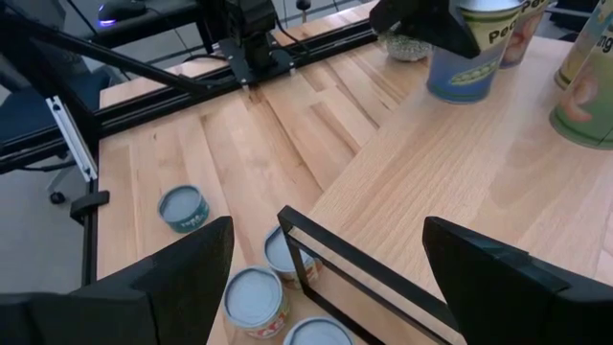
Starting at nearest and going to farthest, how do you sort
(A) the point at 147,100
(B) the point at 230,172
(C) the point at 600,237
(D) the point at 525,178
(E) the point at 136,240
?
1. (C) the point at 600,237
2. (D) the point at 525,178
3. (E) the point at 136,240
4. (B) the point at 230,172
5. (A) the point at 147,100

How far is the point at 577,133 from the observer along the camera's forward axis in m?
0.28

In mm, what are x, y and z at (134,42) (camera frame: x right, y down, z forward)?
(-745, -577, 1353)

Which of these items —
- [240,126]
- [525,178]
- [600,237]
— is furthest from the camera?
[240,126]

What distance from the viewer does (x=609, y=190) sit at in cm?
25.4

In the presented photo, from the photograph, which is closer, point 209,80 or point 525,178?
point 525,178

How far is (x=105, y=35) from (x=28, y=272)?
1220mm

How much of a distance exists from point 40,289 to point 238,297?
1.48 meters

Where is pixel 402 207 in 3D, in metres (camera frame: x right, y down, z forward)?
(0.085, 0.029, 0.267)

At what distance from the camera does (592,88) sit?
251 millimetres

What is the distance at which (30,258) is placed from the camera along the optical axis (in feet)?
4.64

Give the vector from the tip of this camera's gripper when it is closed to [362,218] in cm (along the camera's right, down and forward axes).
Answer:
(3.9, 2.0, 15.4)

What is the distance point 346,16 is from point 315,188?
55.1 centimetres

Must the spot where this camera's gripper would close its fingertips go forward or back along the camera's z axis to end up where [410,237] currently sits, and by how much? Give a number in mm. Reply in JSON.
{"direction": "forward", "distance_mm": 139}

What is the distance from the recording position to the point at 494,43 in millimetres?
288

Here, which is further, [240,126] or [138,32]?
[138,32]

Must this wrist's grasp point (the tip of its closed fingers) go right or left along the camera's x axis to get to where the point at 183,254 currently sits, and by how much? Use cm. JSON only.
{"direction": "left", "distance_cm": 3.9}

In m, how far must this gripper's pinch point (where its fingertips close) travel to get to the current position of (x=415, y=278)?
0.15

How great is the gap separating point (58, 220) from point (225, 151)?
59.10 inches

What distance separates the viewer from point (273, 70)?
64.8 cm

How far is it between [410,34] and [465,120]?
0.357ft

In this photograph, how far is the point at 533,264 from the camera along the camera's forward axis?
7.0 cm

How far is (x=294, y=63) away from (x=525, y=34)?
422mm

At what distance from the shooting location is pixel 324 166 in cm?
49.1

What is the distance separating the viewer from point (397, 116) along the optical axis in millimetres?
343

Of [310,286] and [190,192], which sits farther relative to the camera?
[190,192]

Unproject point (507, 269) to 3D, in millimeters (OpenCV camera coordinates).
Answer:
(46, 22, 70)
